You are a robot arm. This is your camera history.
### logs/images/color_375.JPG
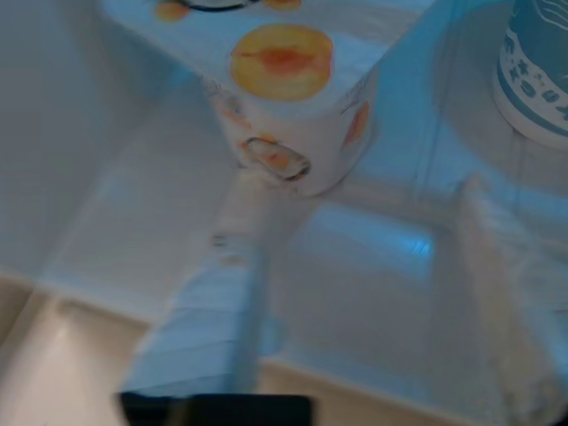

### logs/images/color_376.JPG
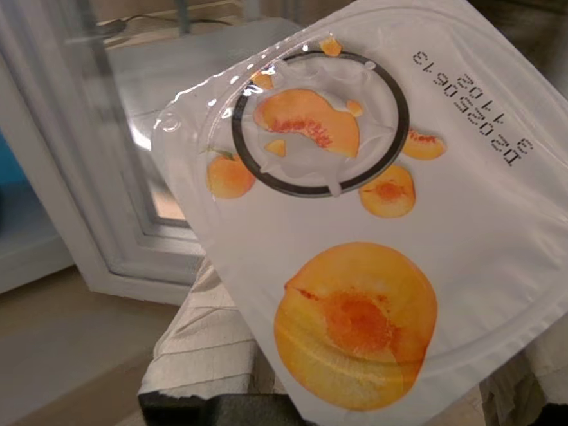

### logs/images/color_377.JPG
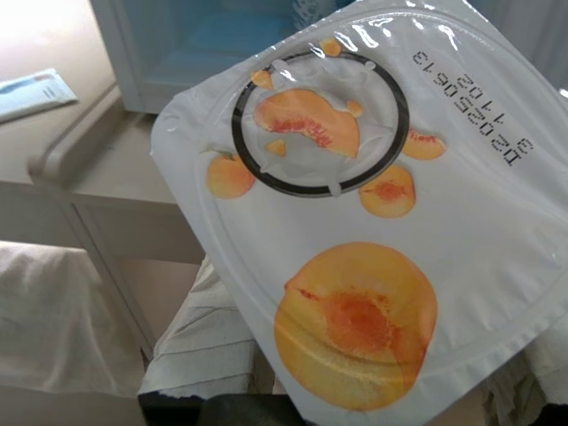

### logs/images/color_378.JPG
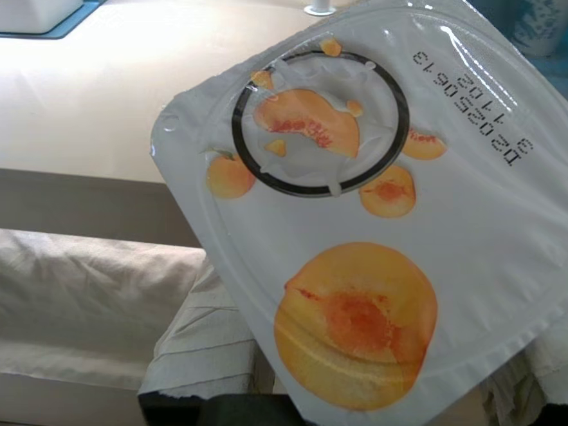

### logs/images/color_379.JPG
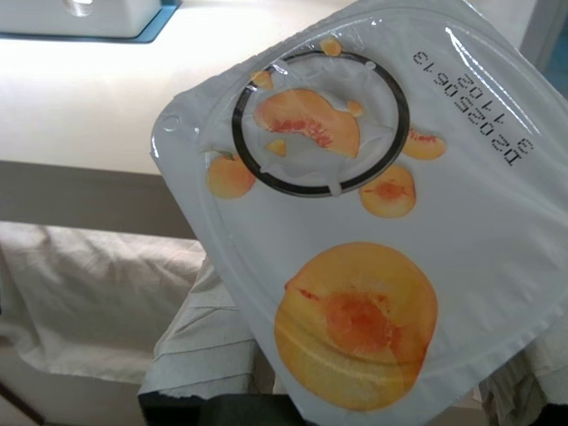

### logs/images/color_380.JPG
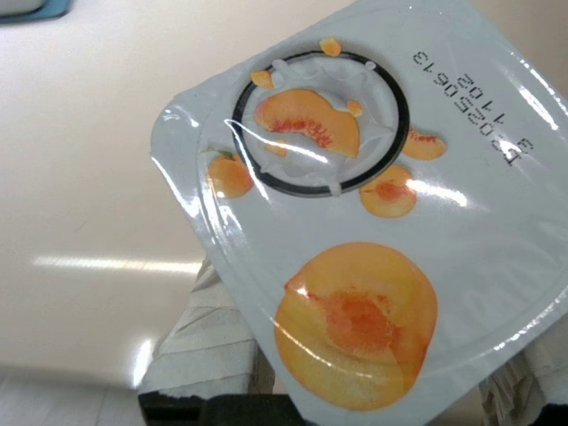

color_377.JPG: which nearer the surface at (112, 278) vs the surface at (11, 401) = surface at (112, 278)
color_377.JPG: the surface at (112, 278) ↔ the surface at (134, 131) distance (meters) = 0.182
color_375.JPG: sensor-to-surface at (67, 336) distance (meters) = 0.183
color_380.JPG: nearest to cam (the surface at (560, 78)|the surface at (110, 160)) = surface at (560, 78)
